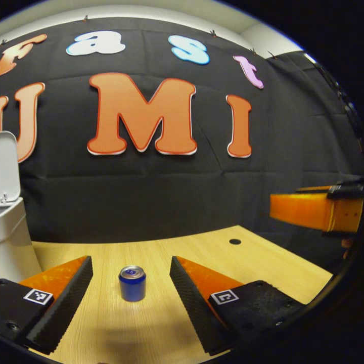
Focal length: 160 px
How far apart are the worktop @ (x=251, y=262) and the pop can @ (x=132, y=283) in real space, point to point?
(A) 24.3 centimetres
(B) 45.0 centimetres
(B) 45.0 centimetres
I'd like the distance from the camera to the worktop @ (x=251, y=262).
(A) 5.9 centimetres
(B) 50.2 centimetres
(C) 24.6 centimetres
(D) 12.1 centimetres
(B) 50.2 centimetres
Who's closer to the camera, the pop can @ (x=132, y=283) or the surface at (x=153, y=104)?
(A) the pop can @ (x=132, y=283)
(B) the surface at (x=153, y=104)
(A) the pop can @ (x=132, y=283)
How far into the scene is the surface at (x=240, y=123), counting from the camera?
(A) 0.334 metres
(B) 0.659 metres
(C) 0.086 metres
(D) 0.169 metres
(B) 0.659 metres
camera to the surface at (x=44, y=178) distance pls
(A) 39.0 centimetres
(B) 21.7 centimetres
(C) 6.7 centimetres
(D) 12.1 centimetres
(A) 39.0 centimetres
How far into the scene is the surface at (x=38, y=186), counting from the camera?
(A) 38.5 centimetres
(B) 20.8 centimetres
(A) 38.5 centimetres
